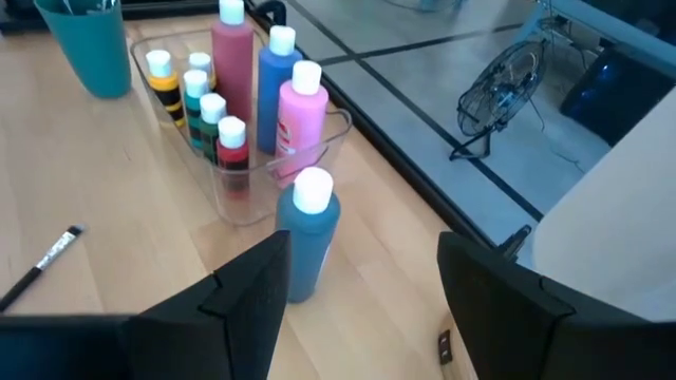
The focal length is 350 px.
> Any idea how wide the small red paint bottle at (233, 144) is? A rough figure will do.
around 3 cm
> Can the hand, opened 1 cm, get around the white cap at (313, 183)?
nope
> Could you estimate how far the tall pink bottle at (303, 95) is from the camera? A rough figure will do.
around 34 cm
> How long is the small red paint bottle at (233, 144) please? A rough figure will do.
around 8 cm
> In terms of distance to the camera, which is greater: the small red paint bottle at (233, 144) or the white cap at (313, 183)?
the small red paint bottle
> what's the real distance the small red paint bottle at (233, 144) to the tall pink bottle at (303, 95)
A rough figure will do.
around 9 cm
